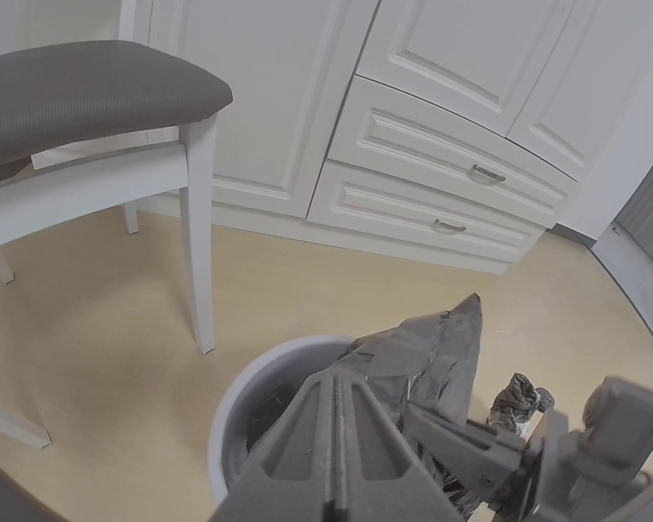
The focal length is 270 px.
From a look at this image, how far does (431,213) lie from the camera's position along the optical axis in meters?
0.68

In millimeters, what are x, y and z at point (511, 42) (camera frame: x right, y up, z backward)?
(380, 440, -367)

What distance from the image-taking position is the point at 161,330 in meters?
0.45

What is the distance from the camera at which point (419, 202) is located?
657 mm

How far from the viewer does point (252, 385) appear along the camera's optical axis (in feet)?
0.78

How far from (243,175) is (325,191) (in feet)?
0.64

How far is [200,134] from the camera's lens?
0.19 metres

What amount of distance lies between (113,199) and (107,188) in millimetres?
11

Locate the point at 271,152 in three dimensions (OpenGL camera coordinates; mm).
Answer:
(-120, 233, -540)

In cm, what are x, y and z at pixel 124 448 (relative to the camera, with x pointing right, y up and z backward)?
(-30.4, -29.0, -29.9)

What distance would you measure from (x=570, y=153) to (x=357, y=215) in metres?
0.65

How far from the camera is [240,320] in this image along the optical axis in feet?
1.72

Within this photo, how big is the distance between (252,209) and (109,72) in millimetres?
508

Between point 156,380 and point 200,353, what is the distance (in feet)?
0.30

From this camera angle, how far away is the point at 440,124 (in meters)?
0.50

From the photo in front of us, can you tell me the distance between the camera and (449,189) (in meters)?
0.62

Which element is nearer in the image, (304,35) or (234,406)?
(234,406)

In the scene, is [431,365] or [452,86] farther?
[452,86]

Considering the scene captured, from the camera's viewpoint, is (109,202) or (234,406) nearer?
(109,202)

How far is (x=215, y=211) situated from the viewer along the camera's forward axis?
65.8cm

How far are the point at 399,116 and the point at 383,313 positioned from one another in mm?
451

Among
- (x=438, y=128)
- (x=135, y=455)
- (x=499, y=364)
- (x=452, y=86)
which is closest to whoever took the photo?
(x=135, y=455)

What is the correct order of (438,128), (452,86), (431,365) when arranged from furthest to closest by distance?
(438,128) → (452,86) → (431,365)
